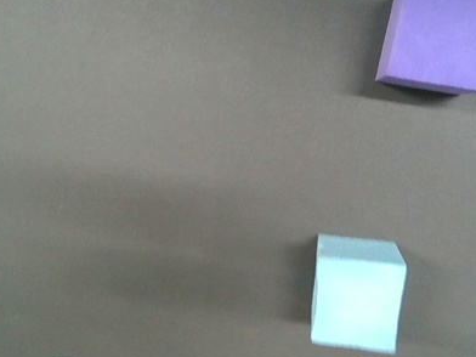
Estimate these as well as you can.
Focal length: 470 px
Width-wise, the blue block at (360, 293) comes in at 59 mm.
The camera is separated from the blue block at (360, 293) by 317 mm.
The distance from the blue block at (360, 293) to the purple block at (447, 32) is 172 mm.
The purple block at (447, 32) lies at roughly 279 mm from the camera.
